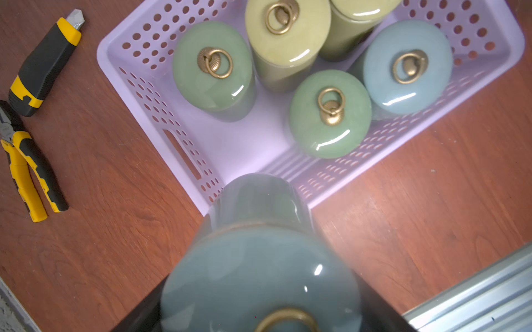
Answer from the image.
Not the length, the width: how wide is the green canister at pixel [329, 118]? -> 0.078 m
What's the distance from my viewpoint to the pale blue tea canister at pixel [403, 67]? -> 0.166 m
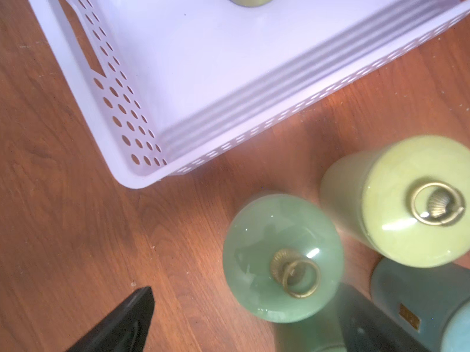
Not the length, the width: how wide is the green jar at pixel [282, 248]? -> 0.078 m
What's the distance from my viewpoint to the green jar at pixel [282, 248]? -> 0.119 m
